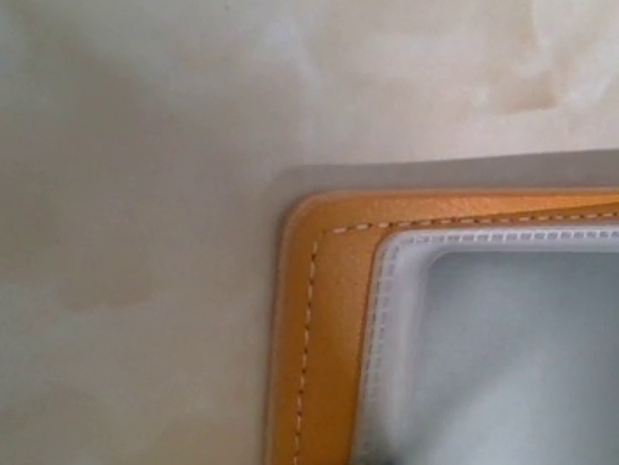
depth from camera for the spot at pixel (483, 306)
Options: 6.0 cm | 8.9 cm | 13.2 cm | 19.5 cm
8.9 cm
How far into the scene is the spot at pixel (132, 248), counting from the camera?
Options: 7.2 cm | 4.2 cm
7.2 cm
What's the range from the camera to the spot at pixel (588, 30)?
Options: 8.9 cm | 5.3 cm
8.9 cm
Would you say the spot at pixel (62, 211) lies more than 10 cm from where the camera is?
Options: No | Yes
No
